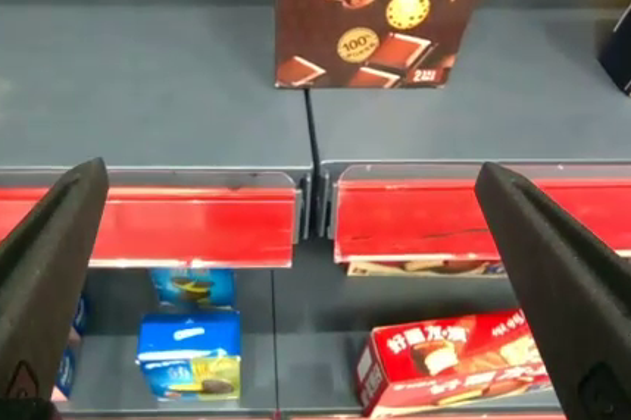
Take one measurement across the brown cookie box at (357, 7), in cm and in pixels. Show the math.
Physical span ≈ 8.8 cm
Edges: (275, 7), (474, 7)
Apparent span = 474 - 275 = 199 px
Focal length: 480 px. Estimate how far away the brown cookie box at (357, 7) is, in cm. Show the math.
Depth = focal length * physical span / apparent span = 480 * 8.8 / 199 = 21.2 cm
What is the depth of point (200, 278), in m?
0.537
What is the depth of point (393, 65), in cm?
23.5
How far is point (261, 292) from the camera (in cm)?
61.1
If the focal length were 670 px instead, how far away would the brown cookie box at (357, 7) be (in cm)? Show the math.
Depth = focal length * physical span / apparent span = 670 * 8.8 / 199 = 29.6 cm
